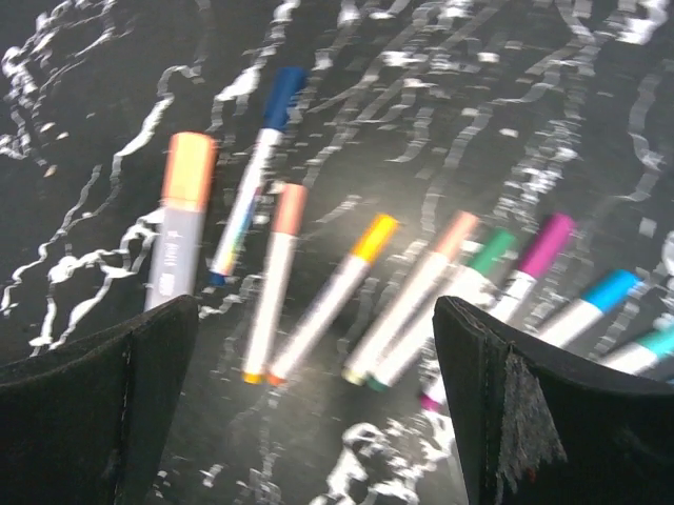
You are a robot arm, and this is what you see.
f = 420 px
Input: Could you work out the distance between the surface at (399, 438) and the surface at (171, 47)?
Options: 41.9 cm | 19.2 cm | 28.3 cm
Output: 28.3 cm
Input: Say the depth of the surface at (349, 410).
Options: 25.5 cm | 66.1 cm | 41.1 cm
Output: 25.5 cm
Input: From the viewpoint of this shot, is the surface at (399, 438) under 37 cm away?
Options: No | Yes
Output: Yes
Input: Next, the distance between the surface at (38, 233) and the surface at (402, 473).
Options: 27.5 cm | 18.0 cm | 42.1 cm
Output: 27.5 cm
